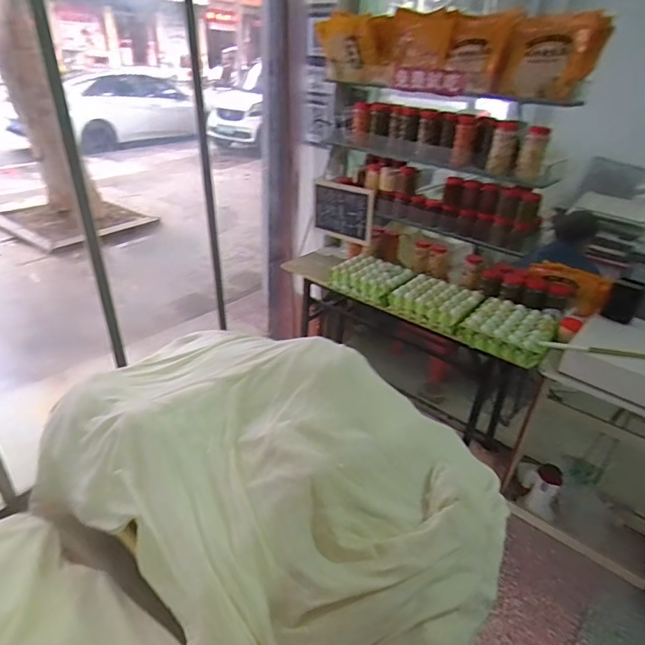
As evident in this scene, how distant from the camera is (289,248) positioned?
2.362m

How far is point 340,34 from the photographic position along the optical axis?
1.722 metres

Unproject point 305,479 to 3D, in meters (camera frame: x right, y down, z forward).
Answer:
(-0.024, 0.216, 0.627)

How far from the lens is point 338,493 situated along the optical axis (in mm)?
644

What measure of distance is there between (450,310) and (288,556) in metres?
1.248

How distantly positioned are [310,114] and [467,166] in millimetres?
856

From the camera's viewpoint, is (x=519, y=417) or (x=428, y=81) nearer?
(x=428, y=81)

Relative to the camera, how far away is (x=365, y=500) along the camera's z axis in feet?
2.165

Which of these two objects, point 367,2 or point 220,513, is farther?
point 367,2

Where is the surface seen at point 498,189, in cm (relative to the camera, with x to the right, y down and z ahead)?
(64.1, -48.3, 165.3)

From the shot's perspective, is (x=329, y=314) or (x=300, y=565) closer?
(x=300, y=565)

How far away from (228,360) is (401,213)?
126.7cm

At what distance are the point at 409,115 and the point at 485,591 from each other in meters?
1.577

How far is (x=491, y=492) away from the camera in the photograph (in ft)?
2.663

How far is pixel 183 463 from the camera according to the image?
0.661 metres

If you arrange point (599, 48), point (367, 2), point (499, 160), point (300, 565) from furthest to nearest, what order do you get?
point (367, 2)
point (499, 160)
point (599, 48)
point (300, 565)

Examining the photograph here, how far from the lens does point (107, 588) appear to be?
2.221ft

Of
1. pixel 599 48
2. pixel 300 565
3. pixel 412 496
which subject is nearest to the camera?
pixel 300 565

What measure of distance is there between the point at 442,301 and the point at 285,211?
1006mm

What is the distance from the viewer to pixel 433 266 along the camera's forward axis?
80.40 inches

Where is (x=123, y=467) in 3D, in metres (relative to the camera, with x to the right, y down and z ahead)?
(-0.295, 0.215, 0.674)

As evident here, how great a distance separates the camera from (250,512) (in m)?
0.601

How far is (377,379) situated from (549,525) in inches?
55.12
